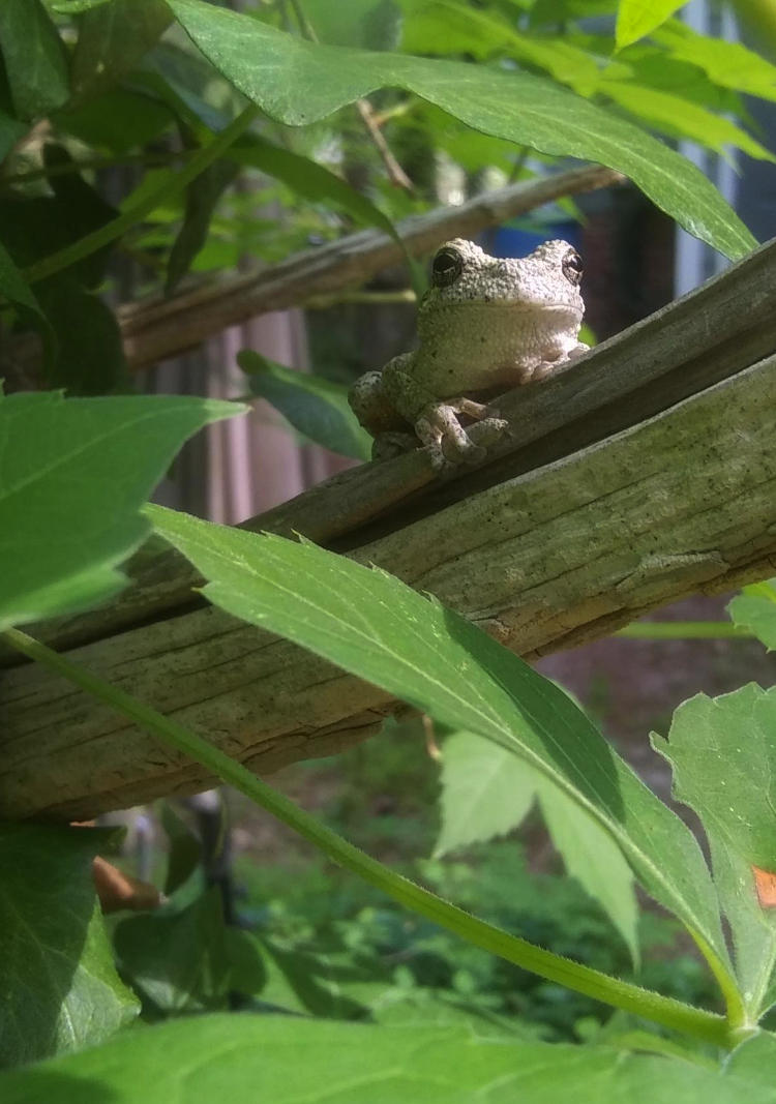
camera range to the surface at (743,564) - 0.214 metres.
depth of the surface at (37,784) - 0.240 metres.
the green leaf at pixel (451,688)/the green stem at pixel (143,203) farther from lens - The green stem.
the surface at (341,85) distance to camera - 0.192 metres.
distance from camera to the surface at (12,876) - 0.224 metres.
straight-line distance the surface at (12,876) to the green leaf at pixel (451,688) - 0.086 metres.
